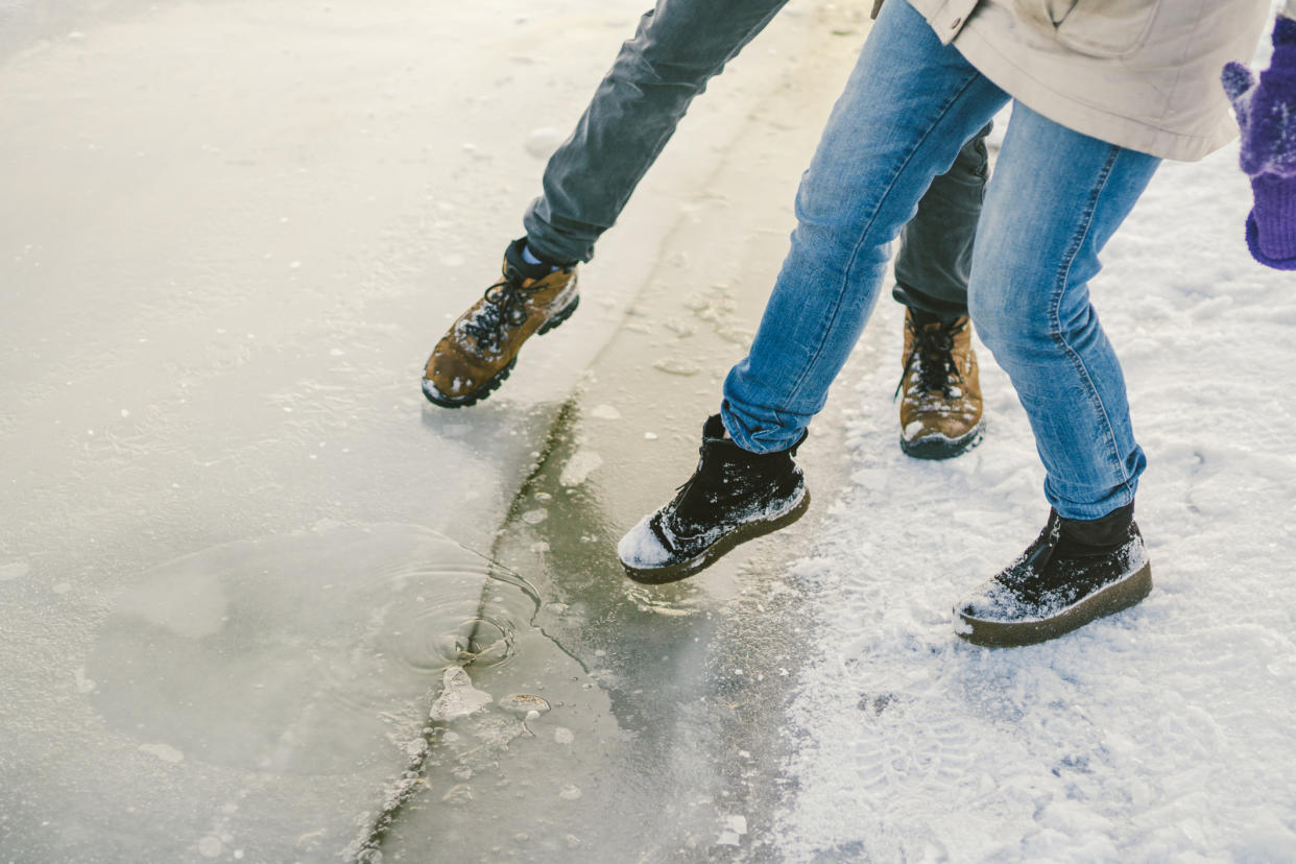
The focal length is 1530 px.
Question: How broad is the black ankle boot at (1060, 582)? Round it.
Answer: Best guess: 0.1 m.

Question: How broad is the brown leather hiking boot at (498, 329)? Round it.
Answer: Best guess: 0.1 m.

Question: How long would a straight line from the brown leather hiking boot at (498, 329) to the black ankle boot at (1060, 582) be? Round it.
Answer: Around 0.9 m.

